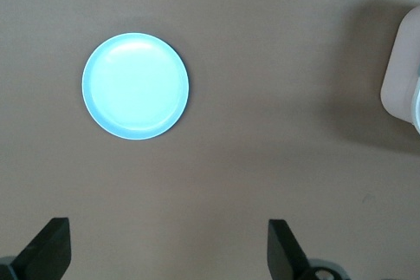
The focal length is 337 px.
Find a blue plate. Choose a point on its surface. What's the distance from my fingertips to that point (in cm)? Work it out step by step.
Where the fingertips would meet: at (168, 238), depth ≈ 16.4 cm
Blue plate: at (136, 87), depth ≈ 59.5 cm
Forward = object depth - fingertip depth = 59.5 - 16.4 = 43.1 cm
Right of the fingertips ≈ -8.4 cm
Down from the fingertips ≈ -10.5 cm
Distance = √(forward² + right² + down²) = √(43.1² + (-8.4)² + (-10.5)²) = 45.1 cm
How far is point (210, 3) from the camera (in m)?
0.574
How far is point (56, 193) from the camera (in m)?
0.632
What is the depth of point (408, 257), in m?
0.645
